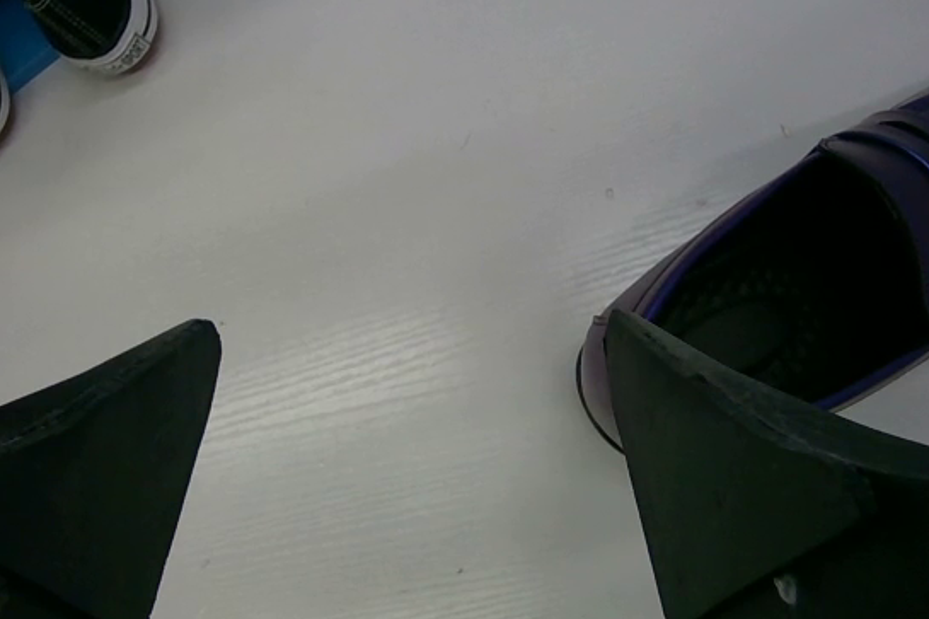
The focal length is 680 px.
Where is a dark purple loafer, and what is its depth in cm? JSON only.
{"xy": [832, 280], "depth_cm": 29.2}
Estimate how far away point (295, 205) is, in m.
0.385
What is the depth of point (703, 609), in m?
0.098
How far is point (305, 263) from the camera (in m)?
0.376
